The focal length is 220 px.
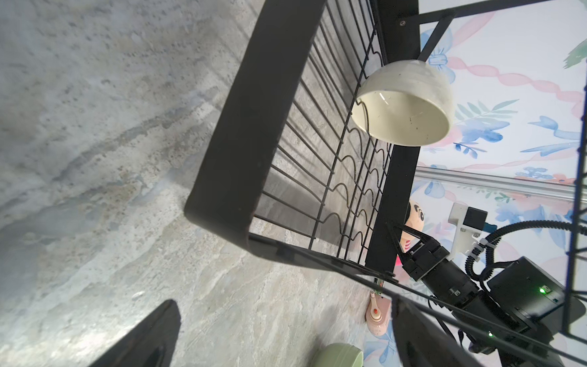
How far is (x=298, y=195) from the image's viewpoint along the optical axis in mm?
243

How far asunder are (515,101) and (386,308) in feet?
1.800

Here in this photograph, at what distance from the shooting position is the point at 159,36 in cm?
11.1

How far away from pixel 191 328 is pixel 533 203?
976mm

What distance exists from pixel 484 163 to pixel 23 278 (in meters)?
0.930

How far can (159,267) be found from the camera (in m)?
0.133

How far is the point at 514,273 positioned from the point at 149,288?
420mm

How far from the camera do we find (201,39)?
0.129 metres

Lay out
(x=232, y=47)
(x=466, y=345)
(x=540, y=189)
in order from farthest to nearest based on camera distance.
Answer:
(x=540, y=189)
(x=466, y=345)
(x=232, y=47)

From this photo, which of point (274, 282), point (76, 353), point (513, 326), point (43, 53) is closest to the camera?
point (43, 53)

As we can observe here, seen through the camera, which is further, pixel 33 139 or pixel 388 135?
pixel 388 135

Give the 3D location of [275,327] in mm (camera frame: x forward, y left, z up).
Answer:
(255, 21, -153)

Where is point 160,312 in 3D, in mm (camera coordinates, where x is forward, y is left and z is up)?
(82, 50, -45)

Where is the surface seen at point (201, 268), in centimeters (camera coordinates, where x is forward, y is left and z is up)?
(15.8, 6.6, -5.7)

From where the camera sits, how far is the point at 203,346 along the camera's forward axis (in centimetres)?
17.3

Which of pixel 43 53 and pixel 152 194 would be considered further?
pixel 152 194

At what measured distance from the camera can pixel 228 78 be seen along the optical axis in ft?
0.484

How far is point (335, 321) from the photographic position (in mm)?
437

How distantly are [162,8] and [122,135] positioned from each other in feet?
0.208

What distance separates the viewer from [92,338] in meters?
0.112

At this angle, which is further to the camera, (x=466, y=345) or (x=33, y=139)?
(x=466, y=345)

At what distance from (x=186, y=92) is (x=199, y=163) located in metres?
0.040

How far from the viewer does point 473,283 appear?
13.24 inches
